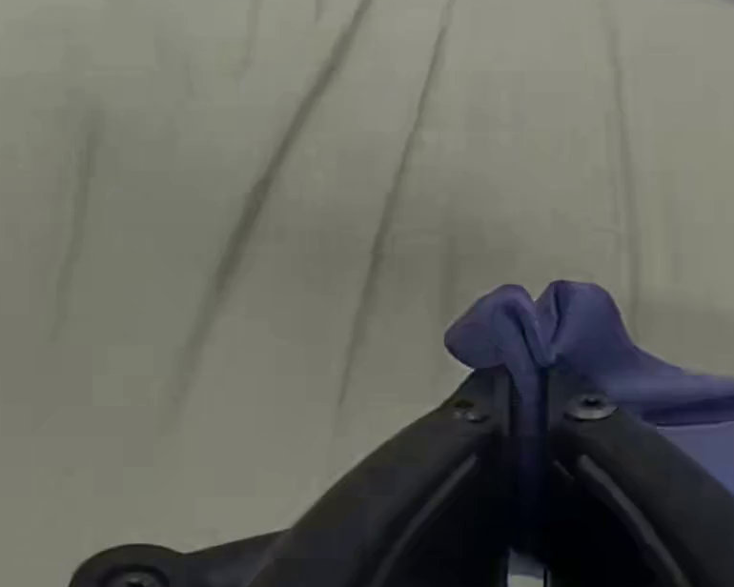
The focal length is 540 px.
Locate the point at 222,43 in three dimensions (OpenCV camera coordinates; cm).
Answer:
(-17.2, -26.1, 55.3)

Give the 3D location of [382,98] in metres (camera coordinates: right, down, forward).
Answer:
(0.012, -0.196, 0.531)

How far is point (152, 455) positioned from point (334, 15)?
19.97 inches

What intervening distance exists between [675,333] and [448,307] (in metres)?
0.20

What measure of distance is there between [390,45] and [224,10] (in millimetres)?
209

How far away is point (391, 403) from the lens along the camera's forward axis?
0.39 m

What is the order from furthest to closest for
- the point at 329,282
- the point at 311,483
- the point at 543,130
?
the point at 543,130, the point at 329,282, the point at 311,483

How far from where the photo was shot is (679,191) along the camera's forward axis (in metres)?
0.50

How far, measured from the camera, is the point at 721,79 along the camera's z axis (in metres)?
0.61

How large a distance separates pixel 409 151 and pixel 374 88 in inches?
3.69

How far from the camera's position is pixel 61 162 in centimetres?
46.1

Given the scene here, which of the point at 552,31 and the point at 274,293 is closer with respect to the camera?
the point at 274,293

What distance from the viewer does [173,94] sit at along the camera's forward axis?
511 mm

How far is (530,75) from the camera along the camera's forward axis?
0.57m

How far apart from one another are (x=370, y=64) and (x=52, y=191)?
1.150ft

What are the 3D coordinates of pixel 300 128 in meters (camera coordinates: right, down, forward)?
(-0.066, -0.152, 0.502)

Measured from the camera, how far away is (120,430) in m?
0.36

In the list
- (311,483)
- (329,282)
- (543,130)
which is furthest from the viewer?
(543,130)

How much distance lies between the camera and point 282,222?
0.45 metres

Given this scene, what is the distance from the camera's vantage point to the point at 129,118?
1.613 feet

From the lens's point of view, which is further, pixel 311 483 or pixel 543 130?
pixel 543 130

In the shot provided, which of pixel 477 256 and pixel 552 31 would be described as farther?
pixel 552 31

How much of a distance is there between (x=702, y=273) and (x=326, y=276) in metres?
0.34
